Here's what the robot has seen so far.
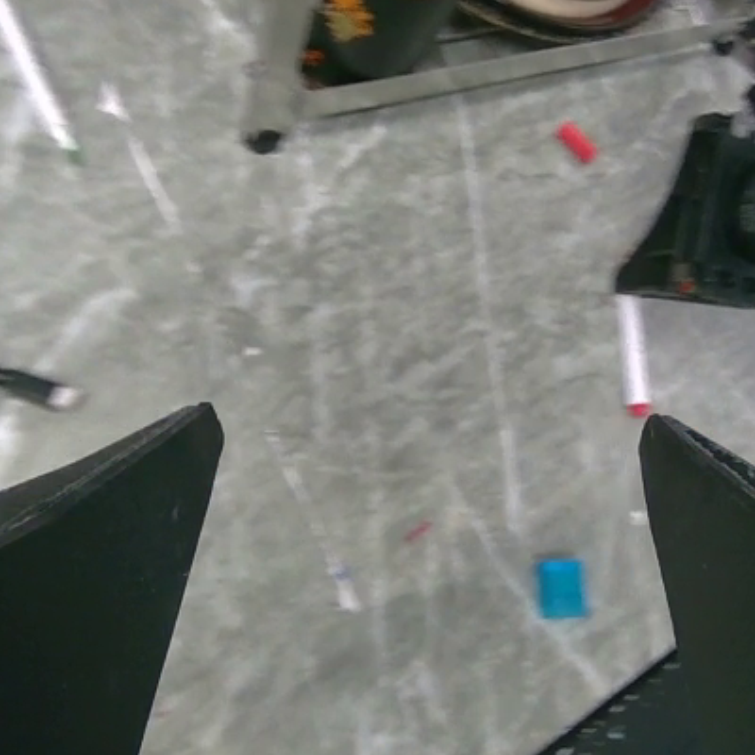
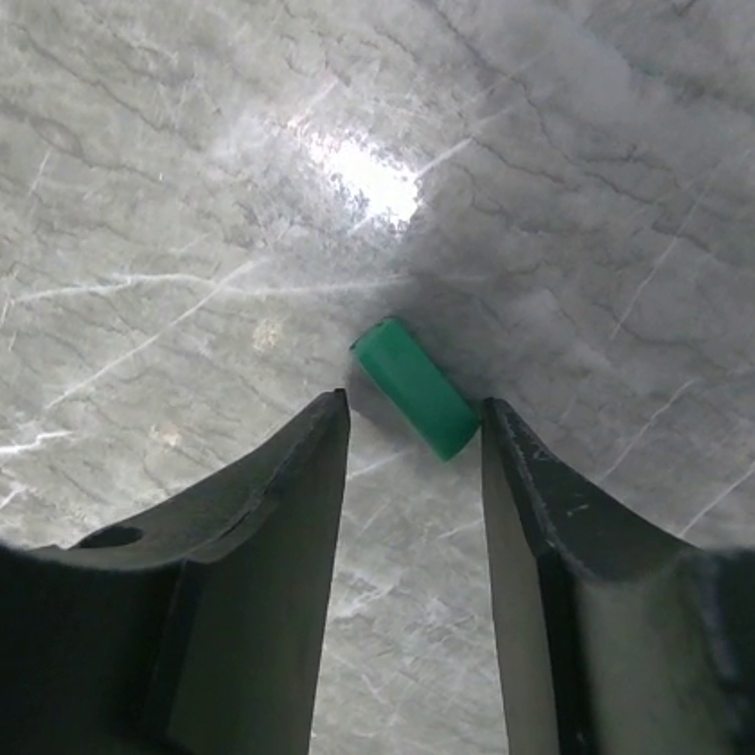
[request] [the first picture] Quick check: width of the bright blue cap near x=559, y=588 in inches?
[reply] 1.1
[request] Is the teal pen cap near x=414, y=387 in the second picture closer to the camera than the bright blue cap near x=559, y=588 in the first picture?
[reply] yes
